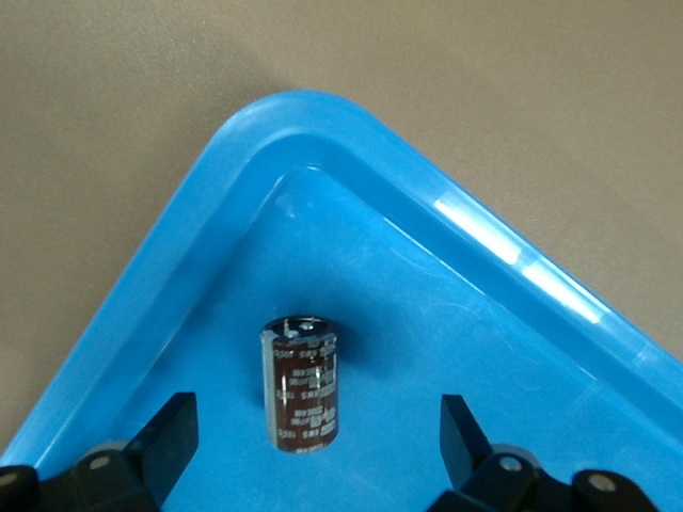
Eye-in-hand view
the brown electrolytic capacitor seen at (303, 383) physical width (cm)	2.8
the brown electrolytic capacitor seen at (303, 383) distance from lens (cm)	15.1
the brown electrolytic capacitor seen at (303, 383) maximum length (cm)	5.2
